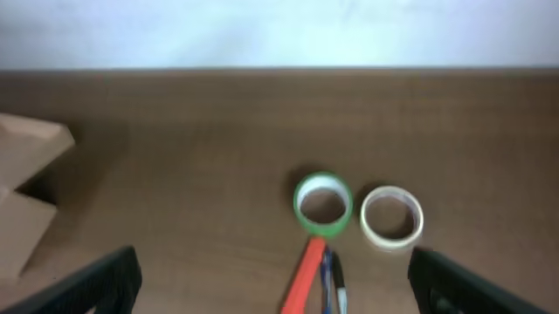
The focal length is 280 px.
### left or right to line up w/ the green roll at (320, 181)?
right

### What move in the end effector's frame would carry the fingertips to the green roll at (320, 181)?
Right by 7.0 centimetres, down by 16.2 centimetres, forward by 33.7 centimetres.

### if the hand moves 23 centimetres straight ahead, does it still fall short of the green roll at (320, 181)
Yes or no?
Yes.

